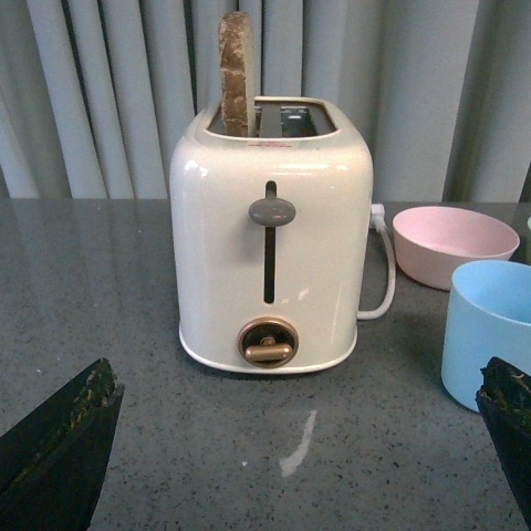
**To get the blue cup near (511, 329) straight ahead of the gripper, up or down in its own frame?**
down

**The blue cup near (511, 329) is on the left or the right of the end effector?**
right

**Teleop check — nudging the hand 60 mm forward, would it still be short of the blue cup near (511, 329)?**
yep

